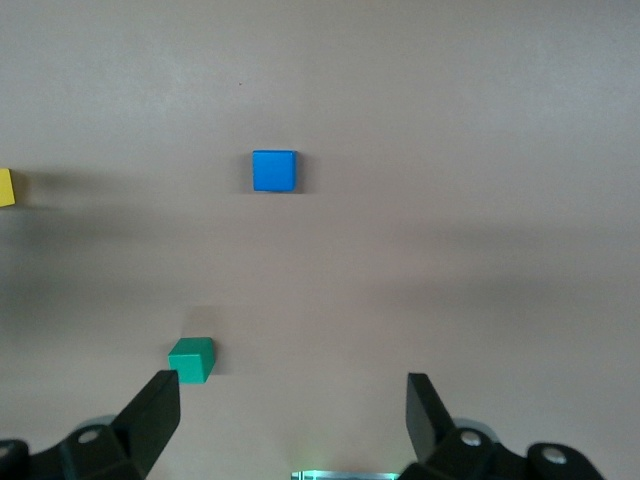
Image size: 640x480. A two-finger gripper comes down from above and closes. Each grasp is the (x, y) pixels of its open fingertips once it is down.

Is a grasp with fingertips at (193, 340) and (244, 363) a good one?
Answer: No

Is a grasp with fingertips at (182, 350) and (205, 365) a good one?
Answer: No

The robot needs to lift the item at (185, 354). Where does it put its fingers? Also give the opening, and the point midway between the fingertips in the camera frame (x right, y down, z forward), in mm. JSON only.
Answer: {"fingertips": [[168, 343], [218, 371]], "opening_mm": 87, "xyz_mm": [-195, 177, 585]}

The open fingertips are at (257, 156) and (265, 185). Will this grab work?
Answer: No

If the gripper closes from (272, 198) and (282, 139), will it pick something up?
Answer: Yes

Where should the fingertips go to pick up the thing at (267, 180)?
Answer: [[249, 169], [303, 169]]

